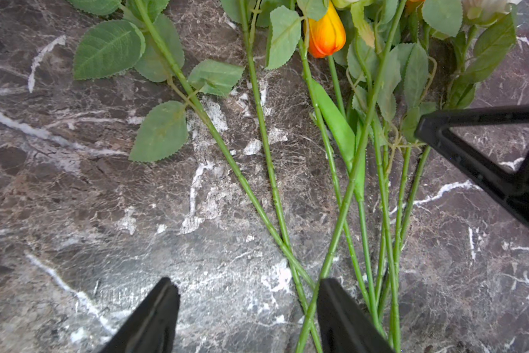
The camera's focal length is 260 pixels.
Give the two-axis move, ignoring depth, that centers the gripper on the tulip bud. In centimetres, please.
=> Needs 6.6 centimetres to the right and 7.0 centimetres up to point at the tulip bud.
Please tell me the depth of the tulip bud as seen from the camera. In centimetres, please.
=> Its depth is about 21.9 centimetres.
